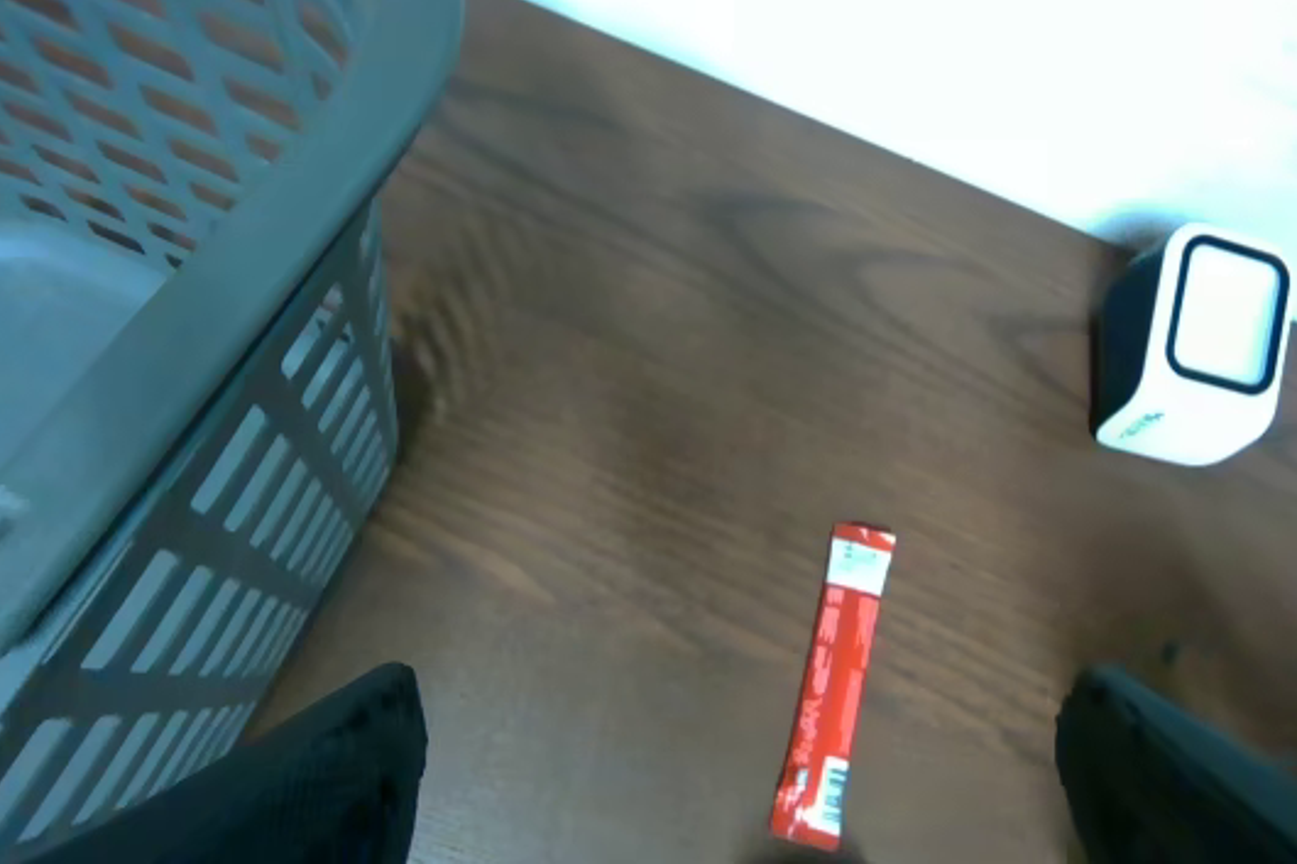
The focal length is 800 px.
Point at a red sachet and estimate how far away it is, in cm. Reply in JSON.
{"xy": [835, 681], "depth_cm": 40.3}
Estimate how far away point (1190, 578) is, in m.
0.477
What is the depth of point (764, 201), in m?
0.501
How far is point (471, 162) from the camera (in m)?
0.462
